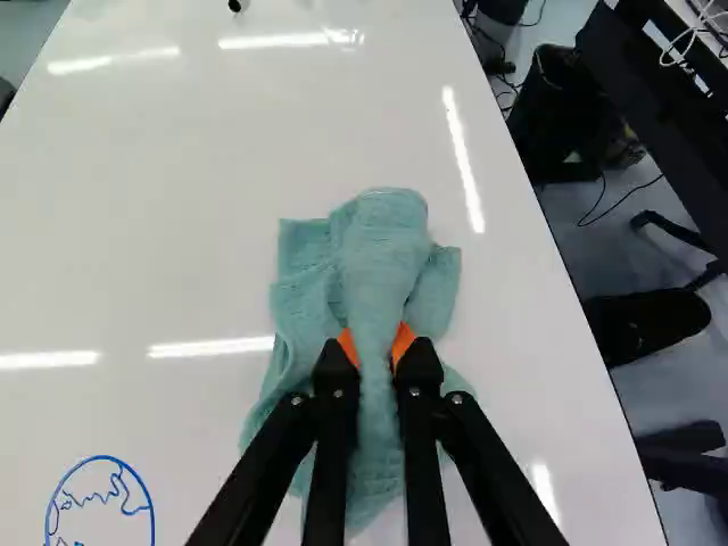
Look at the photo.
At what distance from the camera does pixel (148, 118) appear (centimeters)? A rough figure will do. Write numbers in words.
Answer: Thirty centimetres.
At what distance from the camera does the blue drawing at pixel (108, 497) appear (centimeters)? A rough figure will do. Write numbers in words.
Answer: Eighteen centimetres.
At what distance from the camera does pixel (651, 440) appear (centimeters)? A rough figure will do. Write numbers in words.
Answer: Eighty-eight centimetres.
